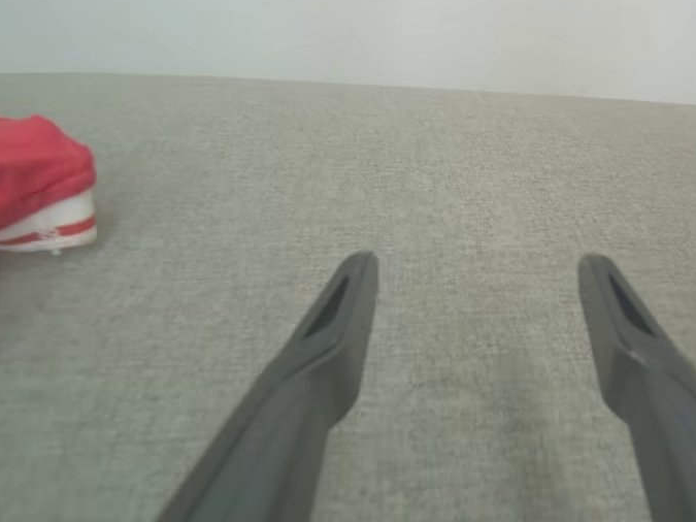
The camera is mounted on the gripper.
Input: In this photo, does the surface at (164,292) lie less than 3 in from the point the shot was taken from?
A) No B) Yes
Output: A
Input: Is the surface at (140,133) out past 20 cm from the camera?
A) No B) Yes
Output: B
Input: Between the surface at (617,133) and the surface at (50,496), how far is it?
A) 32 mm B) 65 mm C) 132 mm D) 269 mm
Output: D
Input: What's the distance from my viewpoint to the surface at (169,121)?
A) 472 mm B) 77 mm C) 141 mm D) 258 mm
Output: D
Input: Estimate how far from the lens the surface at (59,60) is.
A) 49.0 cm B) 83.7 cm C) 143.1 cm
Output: A
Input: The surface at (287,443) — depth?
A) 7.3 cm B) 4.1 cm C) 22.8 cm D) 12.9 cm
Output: A
